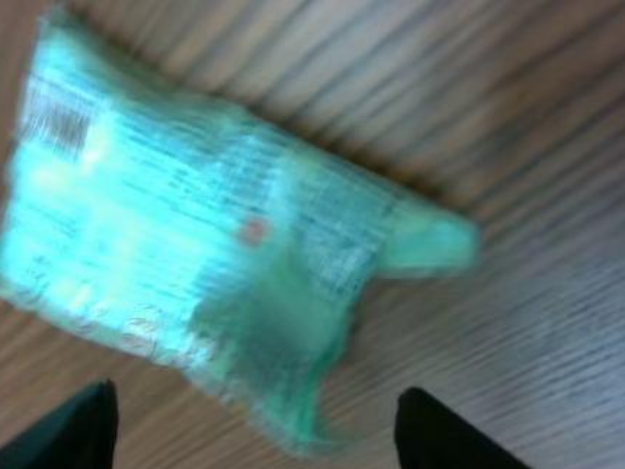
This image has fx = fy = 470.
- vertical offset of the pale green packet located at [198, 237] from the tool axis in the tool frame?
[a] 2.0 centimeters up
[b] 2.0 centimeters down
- a
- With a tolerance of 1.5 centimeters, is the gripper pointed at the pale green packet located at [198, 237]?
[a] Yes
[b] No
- b
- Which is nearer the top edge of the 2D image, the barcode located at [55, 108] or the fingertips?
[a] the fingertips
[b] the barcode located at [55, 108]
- b
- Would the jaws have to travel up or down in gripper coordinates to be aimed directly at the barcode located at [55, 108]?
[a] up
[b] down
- a
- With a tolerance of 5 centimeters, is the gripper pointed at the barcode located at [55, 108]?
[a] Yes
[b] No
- b
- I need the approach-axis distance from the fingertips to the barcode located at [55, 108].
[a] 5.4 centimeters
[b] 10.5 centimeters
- a
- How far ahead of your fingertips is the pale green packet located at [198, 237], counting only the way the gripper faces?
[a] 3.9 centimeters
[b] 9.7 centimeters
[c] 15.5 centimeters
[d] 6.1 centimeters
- a
